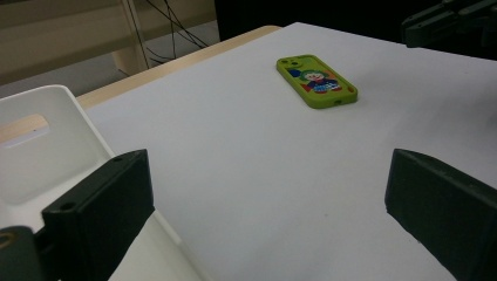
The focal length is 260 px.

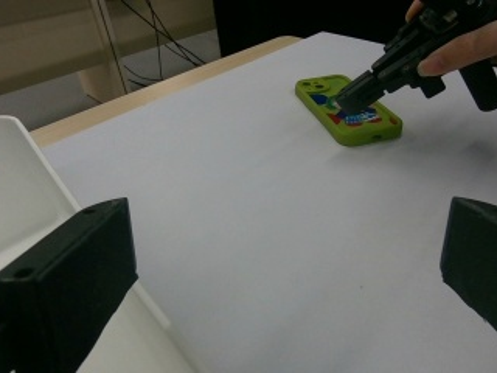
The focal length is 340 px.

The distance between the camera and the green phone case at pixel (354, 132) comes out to thirty-five centimetres.
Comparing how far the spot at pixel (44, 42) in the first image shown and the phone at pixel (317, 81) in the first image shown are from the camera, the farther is the spot at pixel (44, 42) in the first image shown.
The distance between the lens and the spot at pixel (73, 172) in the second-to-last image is twenty-seven centimetres.
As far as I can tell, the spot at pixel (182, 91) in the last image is forty-nine centimetres from the camera.
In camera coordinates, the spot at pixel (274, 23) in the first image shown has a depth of one hundred forty centimetres.
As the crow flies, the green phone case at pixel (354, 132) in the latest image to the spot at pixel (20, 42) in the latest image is one hundred fifty-three centimetres.
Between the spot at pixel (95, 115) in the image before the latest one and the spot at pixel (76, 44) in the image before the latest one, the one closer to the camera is the spot at pixel (95, 115) in the image before the latest one.
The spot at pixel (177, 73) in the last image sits two hundred twenty centimetres from the camera.
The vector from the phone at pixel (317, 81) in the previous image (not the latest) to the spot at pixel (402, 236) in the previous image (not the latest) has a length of twenty-five centimetres.
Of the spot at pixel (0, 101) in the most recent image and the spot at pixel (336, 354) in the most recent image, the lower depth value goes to the spot at pixel (336, 354) in the most recent image.
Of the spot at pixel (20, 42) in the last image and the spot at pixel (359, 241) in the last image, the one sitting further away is the spot at pixel (20, 42) in the last image.
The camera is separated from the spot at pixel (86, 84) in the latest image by two hundred six centimetres.
